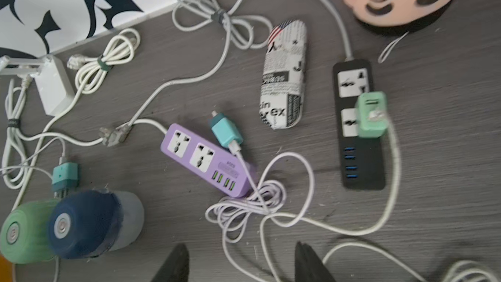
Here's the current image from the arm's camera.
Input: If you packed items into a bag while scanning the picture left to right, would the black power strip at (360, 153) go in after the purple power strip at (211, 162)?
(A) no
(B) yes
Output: (B) yes
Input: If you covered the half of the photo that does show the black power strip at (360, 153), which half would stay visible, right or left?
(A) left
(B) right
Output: (A) left
